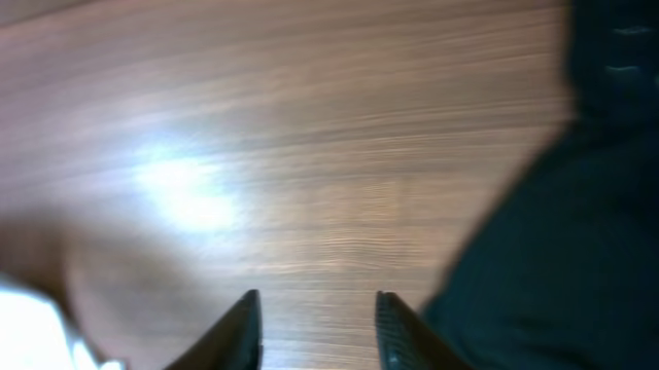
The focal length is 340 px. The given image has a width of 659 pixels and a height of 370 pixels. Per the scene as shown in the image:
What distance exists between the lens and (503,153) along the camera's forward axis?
0.348 metres

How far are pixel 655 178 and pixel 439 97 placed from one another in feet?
0.683

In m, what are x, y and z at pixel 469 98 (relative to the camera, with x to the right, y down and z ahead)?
(0.152, -0.091, 0.354)

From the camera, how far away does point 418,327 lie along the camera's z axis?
0.231 ft

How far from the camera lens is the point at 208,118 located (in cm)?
41.8

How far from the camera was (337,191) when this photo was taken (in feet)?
1.266

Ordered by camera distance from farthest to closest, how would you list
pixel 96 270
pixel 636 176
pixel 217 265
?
pixel 96 270
pixel 217 265
pixel 636 176

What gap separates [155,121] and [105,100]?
8.6 cm

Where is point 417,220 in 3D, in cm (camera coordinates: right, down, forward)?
(10.0, 4.0, 36.8)

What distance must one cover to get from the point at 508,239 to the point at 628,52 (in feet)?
0.678

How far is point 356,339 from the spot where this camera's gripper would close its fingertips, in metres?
0.327

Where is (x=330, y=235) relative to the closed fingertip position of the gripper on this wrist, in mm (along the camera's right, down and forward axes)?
(4, 26, 294)

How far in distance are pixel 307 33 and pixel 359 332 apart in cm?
35.3

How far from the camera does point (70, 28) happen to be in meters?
0.459

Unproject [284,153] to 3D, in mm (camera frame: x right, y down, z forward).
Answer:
(-50, -36, 398)

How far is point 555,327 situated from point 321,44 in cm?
39.0

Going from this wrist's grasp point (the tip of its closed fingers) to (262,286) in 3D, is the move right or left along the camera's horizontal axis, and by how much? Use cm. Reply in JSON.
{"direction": "left", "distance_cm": 7.9}

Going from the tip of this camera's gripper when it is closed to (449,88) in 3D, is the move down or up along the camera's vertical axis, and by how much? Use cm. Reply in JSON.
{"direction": "up", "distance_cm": 13.7}

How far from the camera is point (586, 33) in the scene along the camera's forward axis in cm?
32.4

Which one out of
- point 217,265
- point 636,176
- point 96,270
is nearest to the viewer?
point 636,176

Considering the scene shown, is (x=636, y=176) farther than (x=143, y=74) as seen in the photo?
No

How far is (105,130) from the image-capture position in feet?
1.481

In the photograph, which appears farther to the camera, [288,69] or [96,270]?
[96,270]

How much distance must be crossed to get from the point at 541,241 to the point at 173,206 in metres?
0.428

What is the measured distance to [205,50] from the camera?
416mm

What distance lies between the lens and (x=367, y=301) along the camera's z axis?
0.382 m
